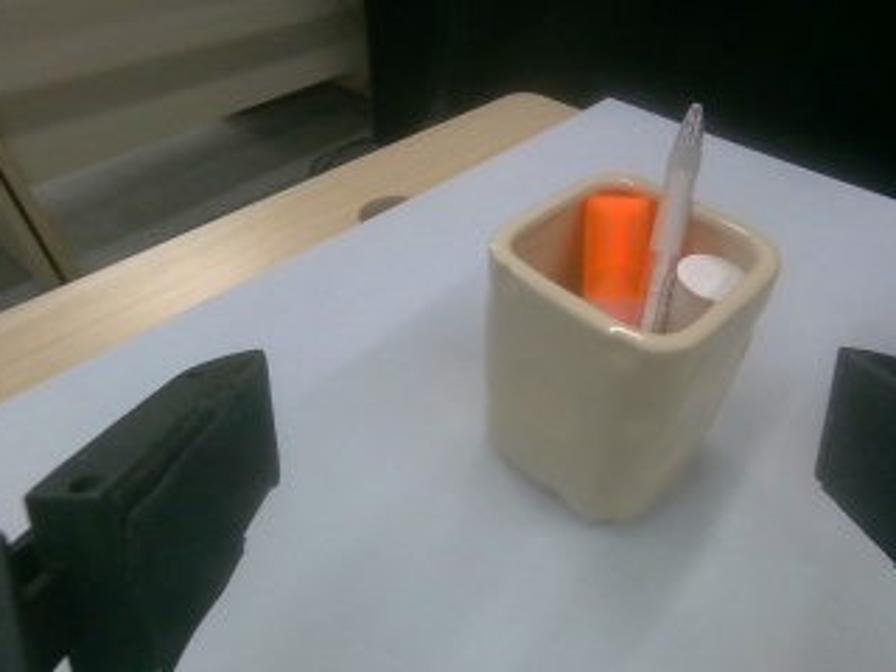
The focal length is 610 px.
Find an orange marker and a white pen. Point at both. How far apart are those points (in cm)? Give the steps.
Orange marker: pixel (617, 214), depth ~ 23.2 cm
White pen: pixel (670, 225), depth ~ 22.1 cm
Offset across the image ~ 1.8 cm
Depth offset = 23.2 - 22.1 = 1.1 cm
Distance = sqrt(offset across the image**2 + depth offset**2) = sqrt(1.8**2 + 1.1**2) = 2.1 cm
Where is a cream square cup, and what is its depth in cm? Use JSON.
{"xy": [609, 390], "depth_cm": 19.0}
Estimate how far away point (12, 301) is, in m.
1.312
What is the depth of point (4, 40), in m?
1.104
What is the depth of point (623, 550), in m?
0.242
